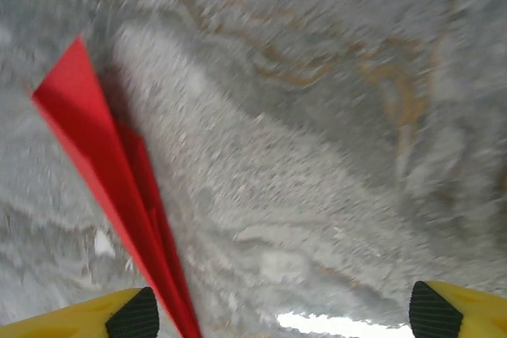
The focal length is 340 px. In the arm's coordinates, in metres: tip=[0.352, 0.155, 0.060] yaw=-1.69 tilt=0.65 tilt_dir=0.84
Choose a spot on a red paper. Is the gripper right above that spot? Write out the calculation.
Red paper: at (105, 149)
Spot straight below the gripper: (345, 253)
Gap right in the picture ≈ -0.127 m
Gap up in the picture ≈ 0.042 m
Picture right, in the arm's axes = (cos(yaw), sin(yaw)) = (cos(-1.69), sin(-1.69)) = (-0.119, -0.993)
Picture up, in the arm's axes = (-sin(yaw), cos(yaw)) = (0.993, -0.119)
Move = gap right × picture right + gap up × picture up = -0.127 × (-0.119, -0.993) + 0.042 × (0.993, -0.119) = (0.057, 0.121) m
New position = tip + move = (0.352, 0.155) + (0.057, 0.121) = (0.409, 0.276) m
Distance to move = √(0.057² + 0.121²) = 0.134 m
Lined up (within 0.02 m)? 0.134 ≥ 0.02, so no
